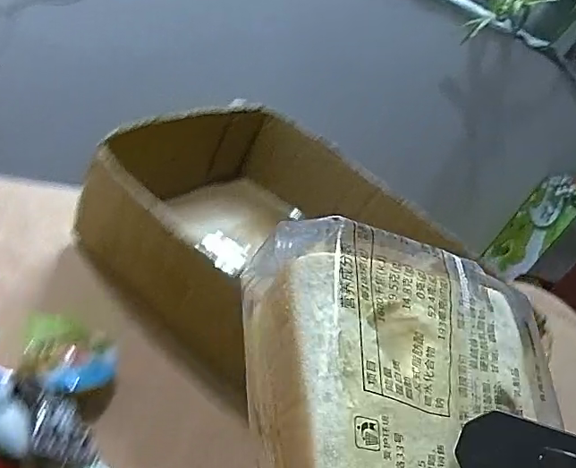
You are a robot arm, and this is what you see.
Operator: From the camera, how far is the green carton @ x=553, y=217 (cm)?
Robot: 91.2
Operator: How much distance separates the camera from point x=35, y=261 (cm)?
Robot: 27.6
Operator: how far is the wrapped bread slice pack @ x=392, y=414 from point x=384, y=37 in real life
Measure in cm.
Robot: 70.2
